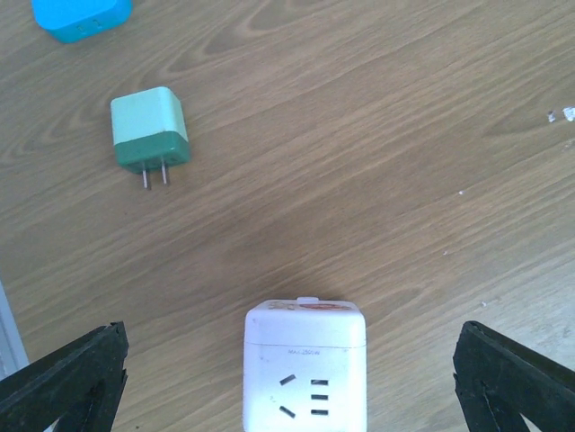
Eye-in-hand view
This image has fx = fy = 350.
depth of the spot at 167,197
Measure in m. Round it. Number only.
0.23
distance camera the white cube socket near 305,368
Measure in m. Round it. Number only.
0.16
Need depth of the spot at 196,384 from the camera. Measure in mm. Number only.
217
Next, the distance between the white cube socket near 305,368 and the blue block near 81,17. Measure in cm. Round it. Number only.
27
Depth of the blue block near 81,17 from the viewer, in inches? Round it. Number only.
9
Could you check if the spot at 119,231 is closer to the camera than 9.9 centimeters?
no
